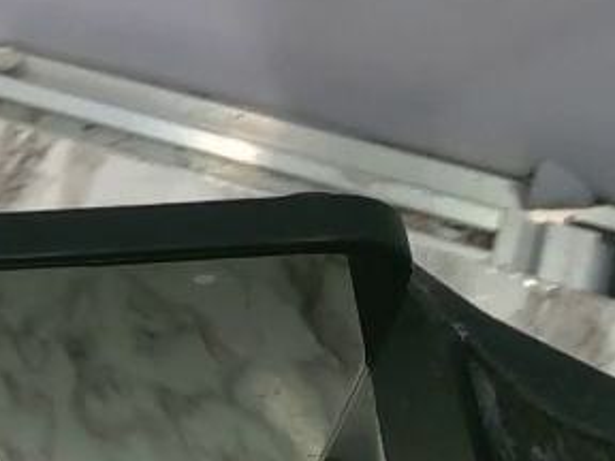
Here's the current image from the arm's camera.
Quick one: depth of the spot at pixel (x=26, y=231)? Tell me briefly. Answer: It's about 4.2 inches away.
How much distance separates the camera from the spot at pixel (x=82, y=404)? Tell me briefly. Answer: Its depth is about 6.1 inches.
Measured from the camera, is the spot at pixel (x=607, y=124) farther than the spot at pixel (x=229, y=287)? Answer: yes
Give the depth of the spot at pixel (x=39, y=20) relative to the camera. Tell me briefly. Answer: That's 13.4 inches.
